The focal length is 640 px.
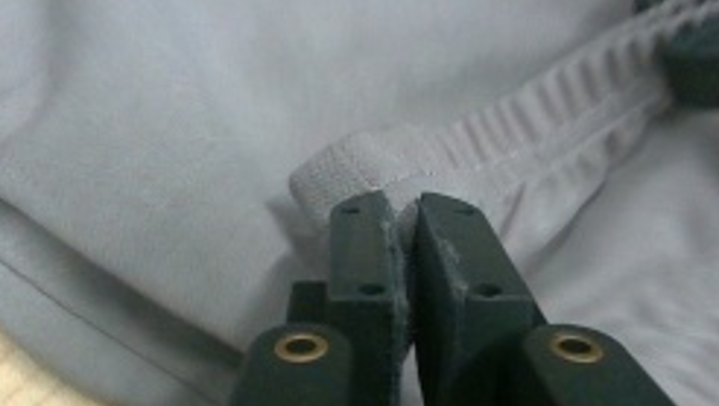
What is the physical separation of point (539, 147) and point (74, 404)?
104 mm

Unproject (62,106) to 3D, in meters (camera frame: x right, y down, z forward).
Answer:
(-0.064, -0.021, 0.135)

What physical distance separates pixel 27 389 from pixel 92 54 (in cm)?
7.6

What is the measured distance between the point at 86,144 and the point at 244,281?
4.6 cm

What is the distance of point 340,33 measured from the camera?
0.169 metres

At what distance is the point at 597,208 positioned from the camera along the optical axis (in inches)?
5.70

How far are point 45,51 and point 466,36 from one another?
10.3 cm

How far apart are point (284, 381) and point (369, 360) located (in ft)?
0.050

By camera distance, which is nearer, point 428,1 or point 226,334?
point 226,334

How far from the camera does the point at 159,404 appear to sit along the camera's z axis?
104 millimetres

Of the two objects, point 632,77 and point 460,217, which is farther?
point 632,77

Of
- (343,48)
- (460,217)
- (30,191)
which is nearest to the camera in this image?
(460,217)

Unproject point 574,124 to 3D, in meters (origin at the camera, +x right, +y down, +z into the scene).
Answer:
(0.047, -0.017, 0.140)

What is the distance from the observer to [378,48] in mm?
168

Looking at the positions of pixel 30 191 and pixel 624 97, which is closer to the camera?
pixel 30 191

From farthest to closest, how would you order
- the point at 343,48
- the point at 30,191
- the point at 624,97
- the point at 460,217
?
the point at 343,48
the point at 624,97
the point at 30,191
the point at 460,217

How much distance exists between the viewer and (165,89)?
0.144 m

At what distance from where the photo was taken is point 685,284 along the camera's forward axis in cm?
13.6

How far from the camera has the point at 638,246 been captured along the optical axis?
13.9cm

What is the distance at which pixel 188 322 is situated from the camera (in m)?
0.111

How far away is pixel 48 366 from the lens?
105mm

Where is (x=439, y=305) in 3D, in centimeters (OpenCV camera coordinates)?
(1.0, 1.3, 8.2)
